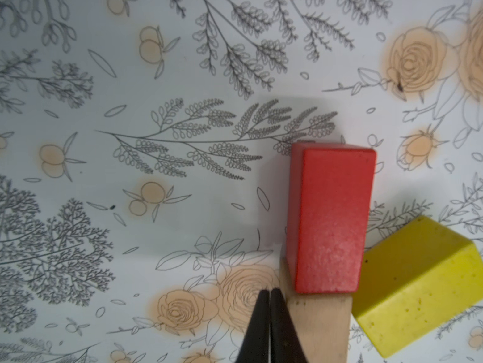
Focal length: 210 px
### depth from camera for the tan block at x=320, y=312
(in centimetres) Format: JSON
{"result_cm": 9.1}

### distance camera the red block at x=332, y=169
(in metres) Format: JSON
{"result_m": 0.078}

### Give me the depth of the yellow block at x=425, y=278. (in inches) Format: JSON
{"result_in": 3.6}

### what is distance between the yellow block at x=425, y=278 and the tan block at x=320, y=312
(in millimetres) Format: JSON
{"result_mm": 48}

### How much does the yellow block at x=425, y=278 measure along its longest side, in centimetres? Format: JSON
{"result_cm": 5.8}

